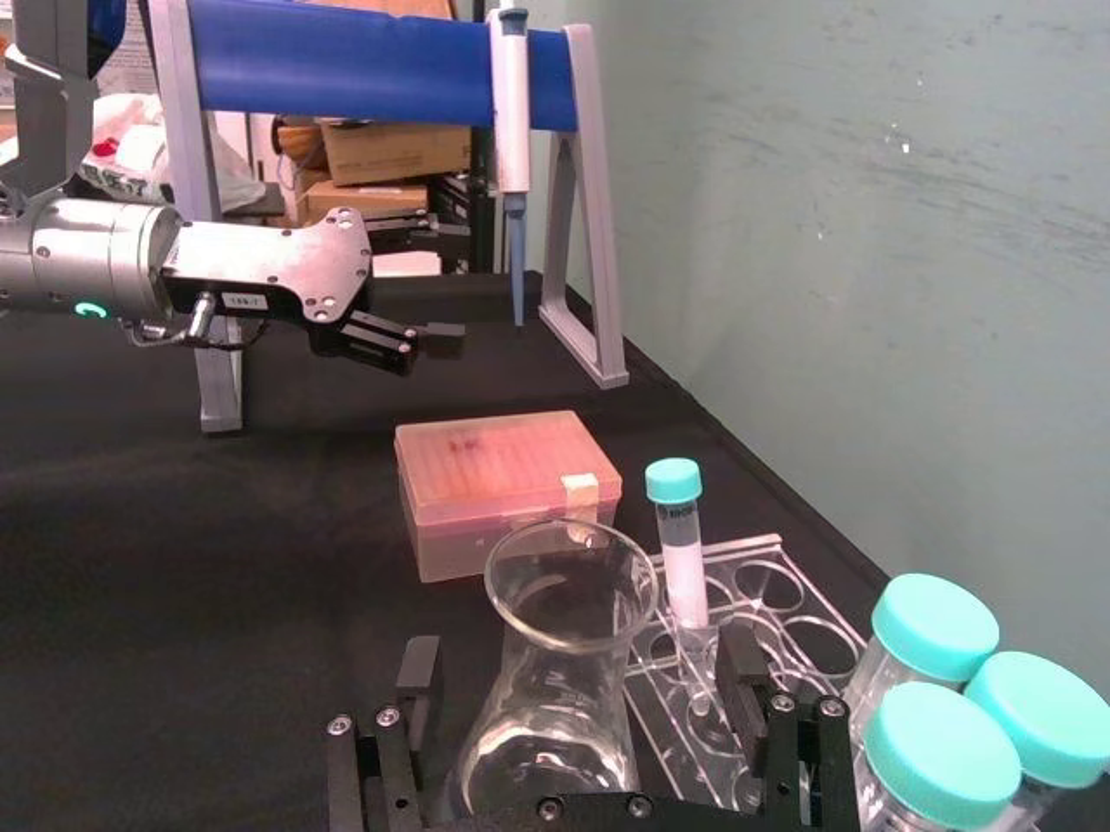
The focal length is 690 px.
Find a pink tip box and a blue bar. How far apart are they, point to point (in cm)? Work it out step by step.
Pink tip box: pixel (479, 477), depth ≈ 37.9 cm
Blue bar: pixel (271, 56), depth ≈ 43.5 cm
Difference in the image plane ≈ 30.1 cm
Depth difference = 43.5 - 37.9 = 5.6 cm
Straight-line distance = √(difference in the image plane² + depth difference²) = √(30.1² + 5.6²) = 30.6 cm
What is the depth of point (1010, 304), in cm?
59.0
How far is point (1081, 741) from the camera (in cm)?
17.7
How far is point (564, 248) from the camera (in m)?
0.666
